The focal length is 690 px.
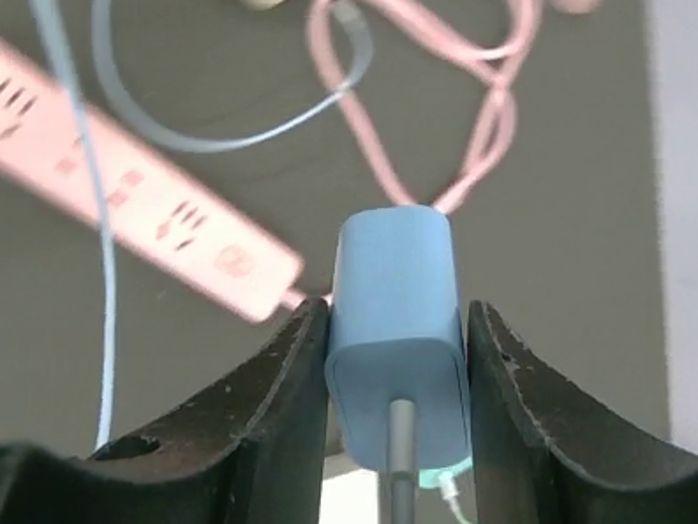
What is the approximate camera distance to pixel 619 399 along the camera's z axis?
0.643 m

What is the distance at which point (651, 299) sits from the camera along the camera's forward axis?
25.47 inches

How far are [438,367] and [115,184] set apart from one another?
10.66 inches

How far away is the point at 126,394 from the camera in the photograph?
15.93 inches

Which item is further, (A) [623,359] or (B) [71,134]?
(A) [623,359]

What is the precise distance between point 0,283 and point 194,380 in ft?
0.389

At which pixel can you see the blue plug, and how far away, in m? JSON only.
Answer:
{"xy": [399, 272], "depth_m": 0.136}

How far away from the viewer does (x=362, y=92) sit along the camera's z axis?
44.8 centimetres

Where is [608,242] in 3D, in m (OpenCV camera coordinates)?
(0.234, -0.017, 0.600)

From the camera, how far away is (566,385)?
96 mm

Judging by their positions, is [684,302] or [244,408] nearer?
[244,408]

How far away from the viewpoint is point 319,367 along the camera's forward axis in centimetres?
12.5

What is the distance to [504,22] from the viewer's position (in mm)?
499

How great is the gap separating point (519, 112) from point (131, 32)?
28.8 centimetres

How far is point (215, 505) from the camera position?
6.4cm

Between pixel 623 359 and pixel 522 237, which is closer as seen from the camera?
pixel 522 237

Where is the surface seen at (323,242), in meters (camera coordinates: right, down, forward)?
(-0.016, -0.013, 0.452)

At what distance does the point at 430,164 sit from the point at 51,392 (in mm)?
273
